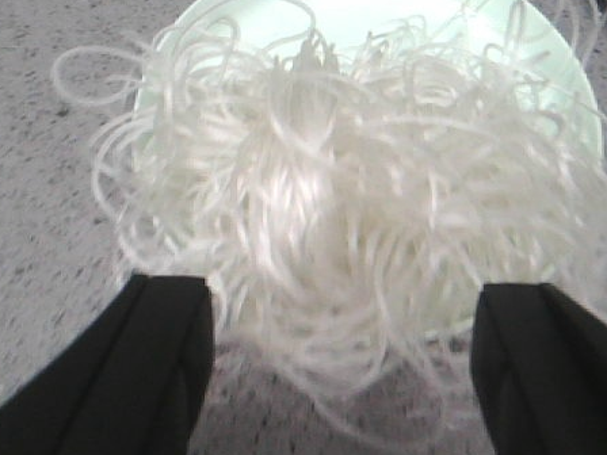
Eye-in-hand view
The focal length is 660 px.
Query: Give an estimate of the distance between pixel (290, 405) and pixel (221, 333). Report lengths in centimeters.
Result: 3.4 cm
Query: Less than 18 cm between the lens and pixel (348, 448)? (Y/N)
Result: N
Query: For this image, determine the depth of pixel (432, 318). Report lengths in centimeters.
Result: 20.9 cm
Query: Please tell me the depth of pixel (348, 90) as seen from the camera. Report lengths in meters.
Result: 0.197 m
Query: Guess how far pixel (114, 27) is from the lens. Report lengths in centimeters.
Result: 30.7 cm
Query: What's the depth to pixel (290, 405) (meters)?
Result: 0.233 m
